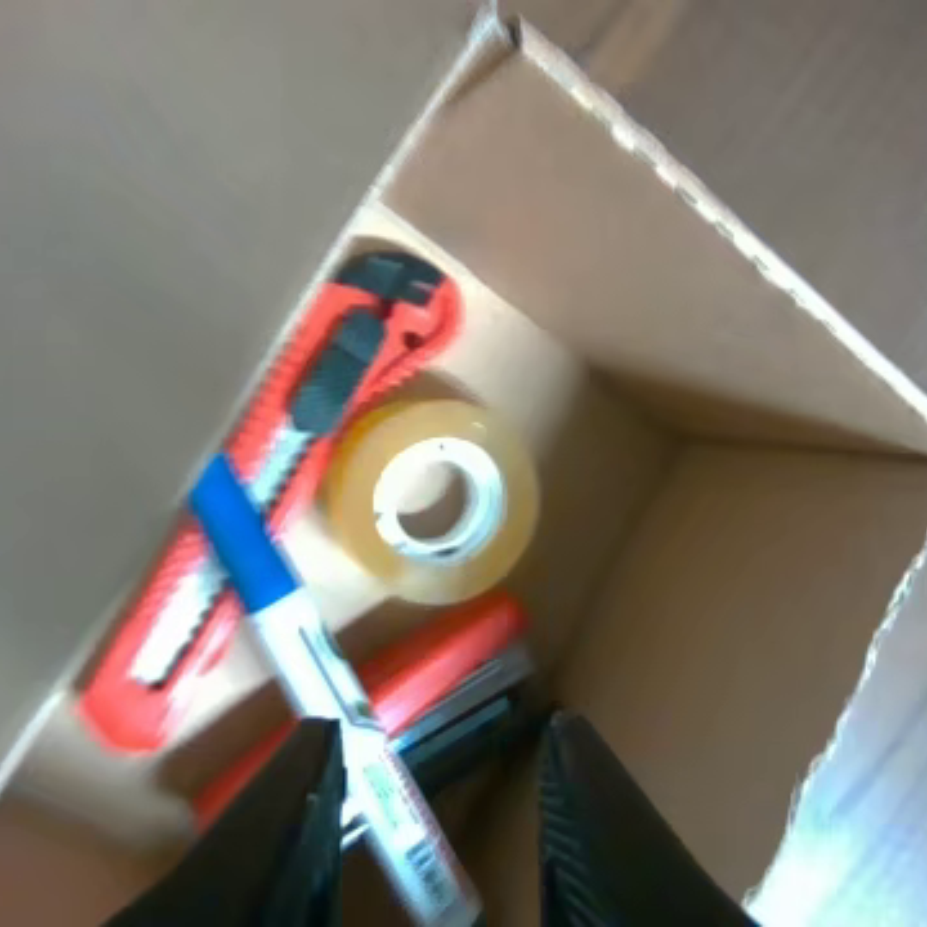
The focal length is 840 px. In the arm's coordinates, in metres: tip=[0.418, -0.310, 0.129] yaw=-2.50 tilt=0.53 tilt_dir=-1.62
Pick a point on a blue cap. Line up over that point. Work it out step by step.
Blue cap: pixel (222, 503)
Where the gripper would land: (263, 582)
Gap right in the image ≈ -0.008 m
Gap up in the image ≈ 0.019 m
Image right, in the arm's axes = (cos(yaw), sin(yaw)) = (cos(-2.50), sin(-2.50)) = (-0.801, -0.598)
Image up, in the arm's axes = (-sin(yaw), cos(yaw)) = (0.598, -0.801)
Move = gap right * image right + gap up * image up = -0.008 * (-0.801, -0.598) + 0.019 * (0.598, -0.801) = (0.018, -0.010) m
New position = tip + move = (0.418, -0.310) + (0.018, -0.010) = (0.436, -0.320) m
Distance to move = sqrt(0.018^2 + (-0.010)^2) = 0.021 m
Lined up already (within 0.02 m)? 0.021 >= 0.02, so no
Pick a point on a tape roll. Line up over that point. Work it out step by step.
Tape roll: pixel (433, 446)
Where the gripper would land: (263, 582)
Gap right in the image ≈ 0.048 m
Gap up in the image ≈ 0.032 m
Image right, in the arm's axes = (cos(yaw), sin(yaw)) = (cos(-2.50), sin(-2.50)) = (-0.801, -0.598)
Image up, in the arm's axes = (-sin(yaw), cos(yaw)) = (0.598, -0.801)
Move = gap right * image right + gap up * image up = 0.048 * (-0.801, -0.598) + 0.032 * (0.598, -0.801) = (-0.019, -0.054) m
New position = tip + move = (0.418, -0.310) + (-0.019, -0.054) = (0.399, -0.364) m
Distance to move = sqrt((-0.019)^2 + (-0.054)^2) = 0.057 m
Lined up already (within 0.02 m)? 0.057 >= 0.02, so no
